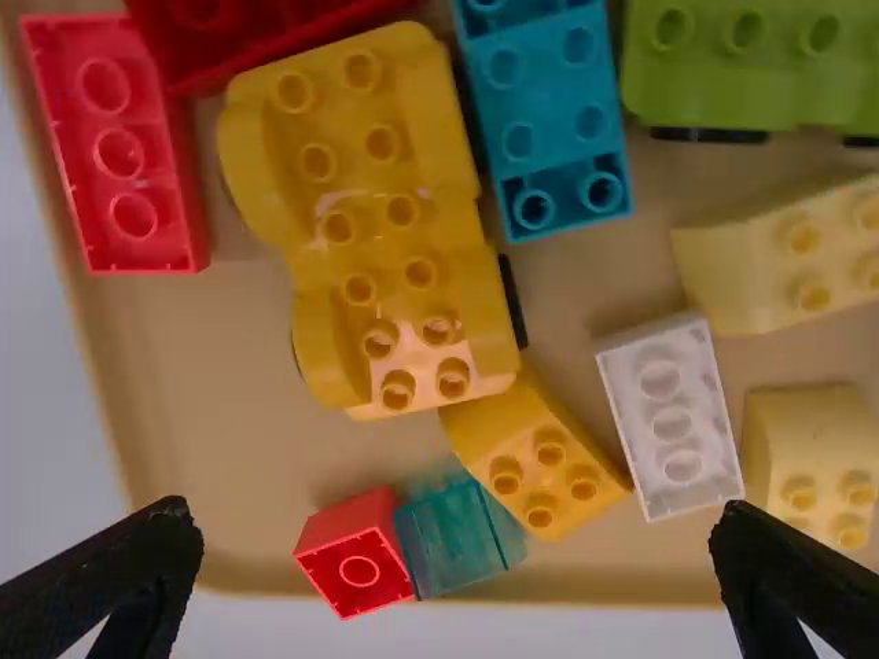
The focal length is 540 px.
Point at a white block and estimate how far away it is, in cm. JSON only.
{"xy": [657, 367], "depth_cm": 15.6}
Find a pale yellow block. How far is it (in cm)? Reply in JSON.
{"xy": [786, 260], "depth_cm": 13.5}
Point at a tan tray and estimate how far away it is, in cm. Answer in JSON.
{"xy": [214, 422], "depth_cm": 18.1}
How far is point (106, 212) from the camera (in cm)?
14.9
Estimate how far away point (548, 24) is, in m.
0.12
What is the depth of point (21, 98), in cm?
14.6
